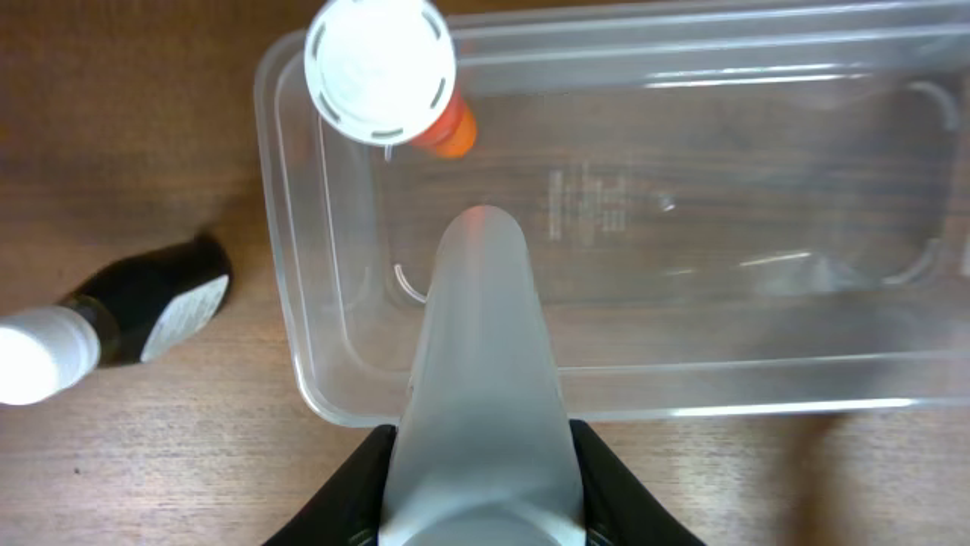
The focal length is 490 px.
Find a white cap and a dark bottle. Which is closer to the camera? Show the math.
White cap: pixel (49, 338), depth ~ 16.2 cm
Dark bottle: pixel (149, 301), depth ~ 20.4 cm
Comparison: 16.2 < 20.4
Answer: white cap
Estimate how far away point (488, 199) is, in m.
0.256
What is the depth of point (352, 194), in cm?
25.7
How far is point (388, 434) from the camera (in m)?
0.086
